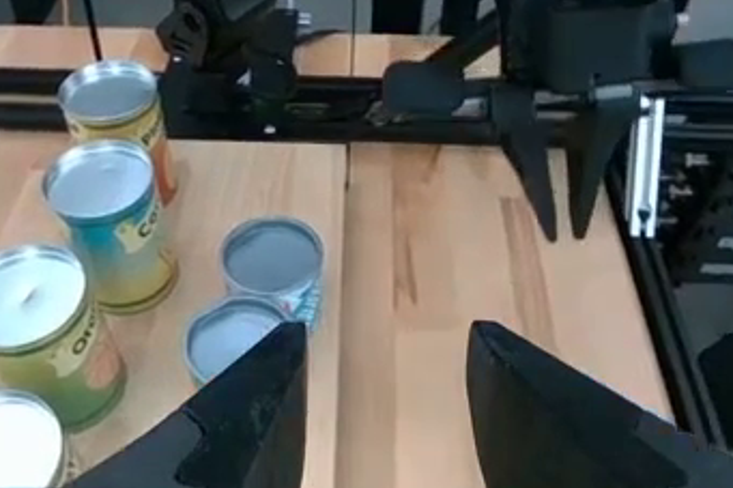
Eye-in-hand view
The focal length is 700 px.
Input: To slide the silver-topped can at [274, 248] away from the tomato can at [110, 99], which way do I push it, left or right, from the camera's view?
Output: right
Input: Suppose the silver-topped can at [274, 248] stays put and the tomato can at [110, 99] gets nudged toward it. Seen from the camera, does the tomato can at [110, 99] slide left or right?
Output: right
